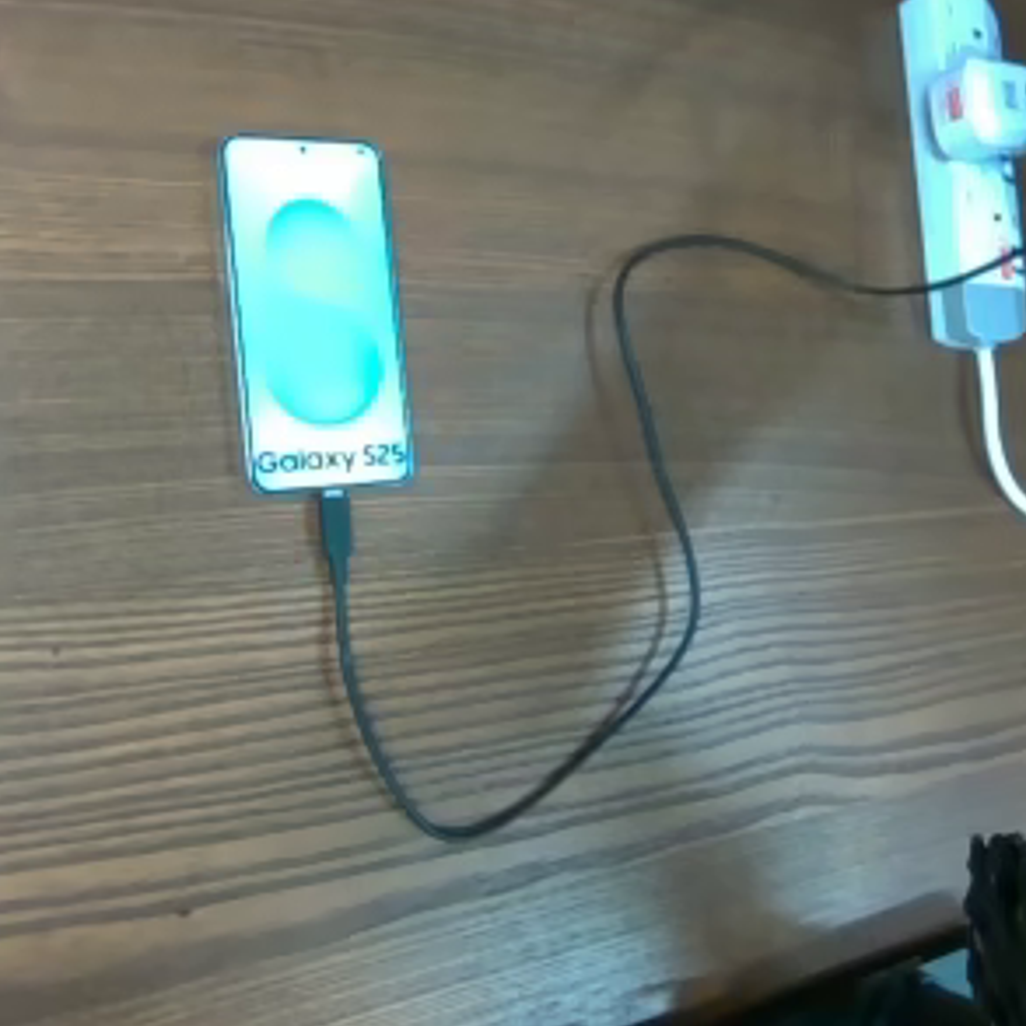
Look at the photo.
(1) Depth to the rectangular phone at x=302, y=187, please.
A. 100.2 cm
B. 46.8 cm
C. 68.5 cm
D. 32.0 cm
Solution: B.
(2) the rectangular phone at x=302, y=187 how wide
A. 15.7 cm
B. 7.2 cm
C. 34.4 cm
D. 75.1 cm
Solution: B.
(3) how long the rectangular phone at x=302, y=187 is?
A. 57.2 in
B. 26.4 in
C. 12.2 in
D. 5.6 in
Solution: D.
